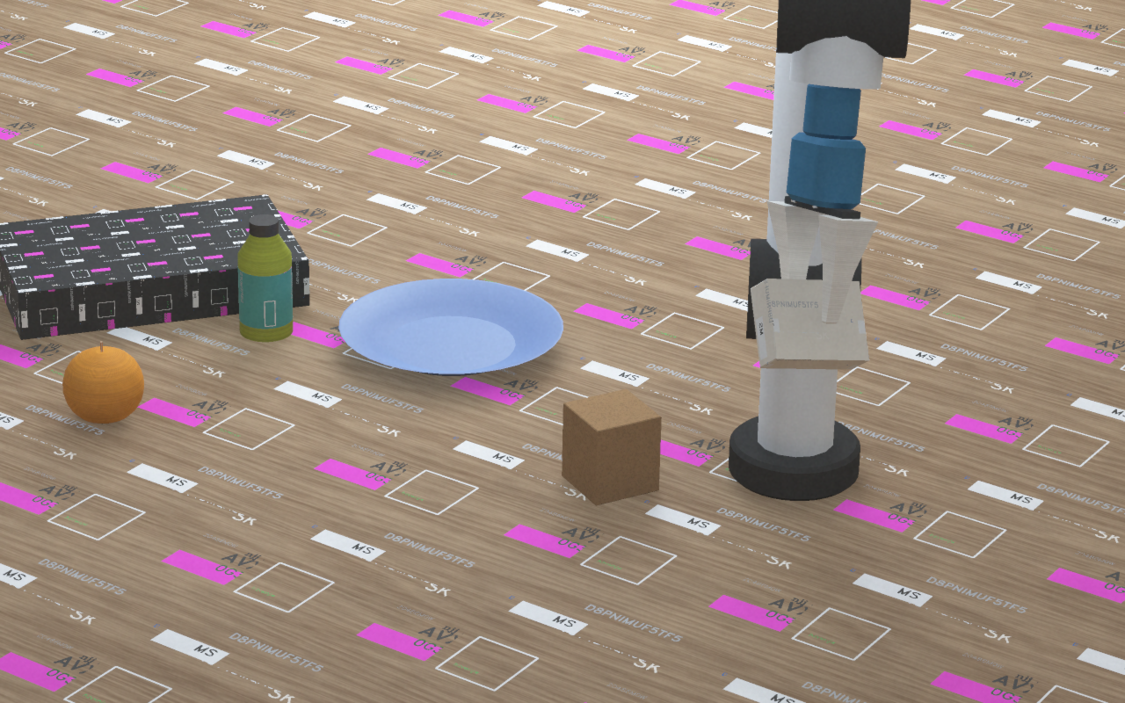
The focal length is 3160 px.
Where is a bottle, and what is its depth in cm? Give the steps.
Location: (264, 282)
Endpoints: (263, 214), (266, 341)
Apparent span = sqrt((266 - 263)**2 + (341 - 214)**2) = 127 px
Actual span ~ 13.2 cm
Depth = focal length * actual span / apparent span = 3160 * 13.2 / 127 = 328.4 cm
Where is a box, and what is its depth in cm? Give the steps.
Location: (803, 327)
Endpoints: (755, 323), (864, 325)
Apparent span = sqrt((864 - 755)**2 + (325 - 323)**2) = 109 px
Actual span ~ 9.1 cm
Depth = focal length * actual span / apparent span = 3160 * 9.1 / 109 = 263.8 cm
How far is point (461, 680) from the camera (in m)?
2.658
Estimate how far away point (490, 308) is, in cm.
330.5
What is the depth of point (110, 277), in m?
3.254
